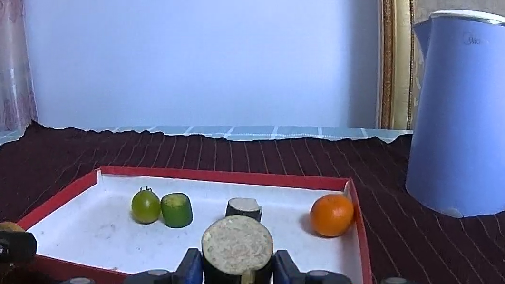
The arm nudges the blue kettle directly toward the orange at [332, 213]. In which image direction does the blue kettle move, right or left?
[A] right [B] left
B
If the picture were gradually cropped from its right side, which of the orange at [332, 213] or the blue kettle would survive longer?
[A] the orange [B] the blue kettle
A
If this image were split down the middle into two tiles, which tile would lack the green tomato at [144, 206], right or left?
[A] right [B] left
A
